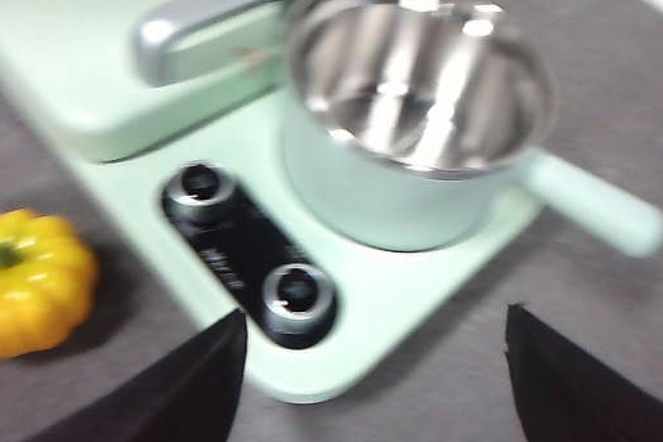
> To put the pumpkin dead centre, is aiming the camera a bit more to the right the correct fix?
no
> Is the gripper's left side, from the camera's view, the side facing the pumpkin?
yes
